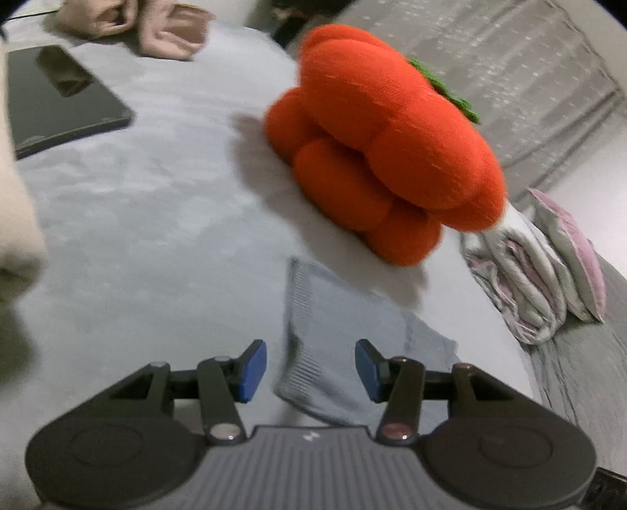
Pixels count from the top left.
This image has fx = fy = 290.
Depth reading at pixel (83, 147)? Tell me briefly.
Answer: Roughly 166 mm.
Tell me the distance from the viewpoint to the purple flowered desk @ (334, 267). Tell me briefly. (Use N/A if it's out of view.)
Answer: N/A
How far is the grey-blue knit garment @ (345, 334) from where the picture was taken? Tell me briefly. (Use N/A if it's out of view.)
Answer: I'd say 260 mm.
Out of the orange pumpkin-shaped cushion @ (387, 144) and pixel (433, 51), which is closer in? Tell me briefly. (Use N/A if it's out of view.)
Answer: The orange pumpkin-shaped cushion @ (387, 144) is closest.
